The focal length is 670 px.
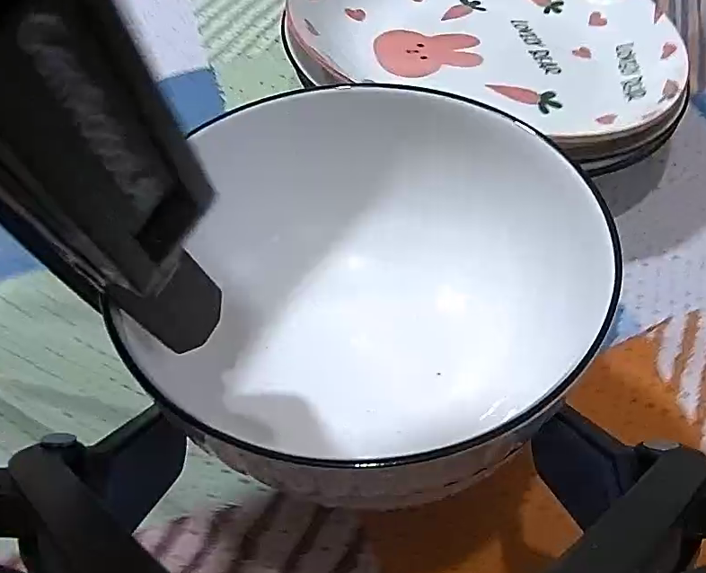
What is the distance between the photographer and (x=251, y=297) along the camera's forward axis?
0.165 meters

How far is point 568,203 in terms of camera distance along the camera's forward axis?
5.71 inches

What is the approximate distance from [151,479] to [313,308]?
2.50 inches

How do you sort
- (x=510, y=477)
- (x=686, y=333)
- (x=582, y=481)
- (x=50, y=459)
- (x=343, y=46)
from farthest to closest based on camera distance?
(x=343, y=46) → (x=686, y=333) → (x=510, y=477) → (x=582, y=481) → (x=50, y=459)

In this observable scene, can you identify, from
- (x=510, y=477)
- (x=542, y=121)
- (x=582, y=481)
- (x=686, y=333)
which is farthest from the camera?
(x=542, y=121)

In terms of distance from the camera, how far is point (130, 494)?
110 mm

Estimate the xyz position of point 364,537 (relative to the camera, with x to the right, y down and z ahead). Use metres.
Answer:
(0.003, 0.080, 0.202)

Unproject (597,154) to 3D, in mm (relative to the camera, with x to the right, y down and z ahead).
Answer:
(96, -51, 247)

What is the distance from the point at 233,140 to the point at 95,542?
0.117 m

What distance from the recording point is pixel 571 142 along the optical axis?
0.789 ft

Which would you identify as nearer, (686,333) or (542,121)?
(686,333)

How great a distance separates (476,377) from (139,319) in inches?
2.95

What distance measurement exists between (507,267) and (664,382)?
0.122 meters

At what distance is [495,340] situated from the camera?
5.91 inches

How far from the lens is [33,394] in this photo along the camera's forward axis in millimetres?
230

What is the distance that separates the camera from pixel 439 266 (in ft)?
0.541

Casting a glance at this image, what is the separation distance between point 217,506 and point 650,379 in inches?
6.43

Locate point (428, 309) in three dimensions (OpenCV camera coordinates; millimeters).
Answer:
(18, 6, 162)

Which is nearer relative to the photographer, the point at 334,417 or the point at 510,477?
the point at 334,417

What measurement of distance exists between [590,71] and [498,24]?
58mm

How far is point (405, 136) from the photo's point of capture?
17.2 centimetres

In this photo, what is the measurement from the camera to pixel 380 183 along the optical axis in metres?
0.175

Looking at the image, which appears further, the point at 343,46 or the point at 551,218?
the point at 343,46
